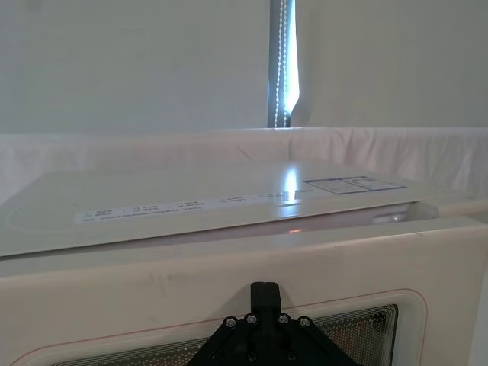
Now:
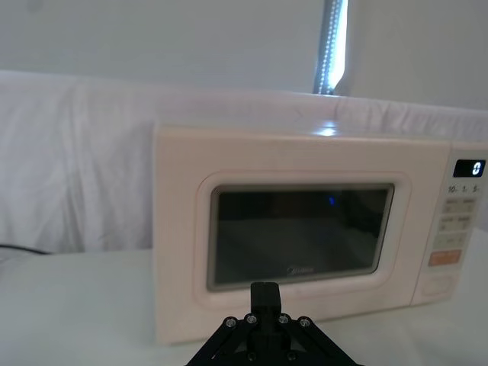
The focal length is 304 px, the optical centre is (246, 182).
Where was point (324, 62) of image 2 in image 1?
[277, 86]
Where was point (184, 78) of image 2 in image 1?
[113, 117]
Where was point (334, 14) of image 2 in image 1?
[281, 33]
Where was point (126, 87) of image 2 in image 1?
[8, 146]
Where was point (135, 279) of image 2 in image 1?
out of view
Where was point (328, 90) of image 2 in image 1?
[284, 116]
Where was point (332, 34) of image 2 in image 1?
[281, 54]
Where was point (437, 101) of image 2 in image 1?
[404, 118]
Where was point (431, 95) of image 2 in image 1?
[397, 112]
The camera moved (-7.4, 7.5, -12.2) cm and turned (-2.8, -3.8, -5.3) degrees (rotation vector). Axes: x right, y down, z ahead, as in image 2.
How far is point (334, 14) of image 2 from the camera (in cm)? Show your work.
Same point in image 1: (281, 33)
Lens distortion: small
With the camera's turn undone = (281, 33) rotated by (2.8, 3.8, 5.3) degrees = (318, 17)
Parallax in x = 318 - 334 = -16 px
Pixels from centre = 318 - 246 = 72 px
Depth = (focal length × move right - pixels from centre × move ahead) / parallax = (304 × (-7.4) - 72 × (-12.2)) / (-16) = (-2249.6 - (-878.4)) / (-16) = -1371.2 / (-16) = 85.7 cm
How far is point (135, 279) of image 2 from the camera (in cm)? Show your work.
Same point in image 1: out of view, so can't triangulate
Estimated depth ≈ 46.5 cm
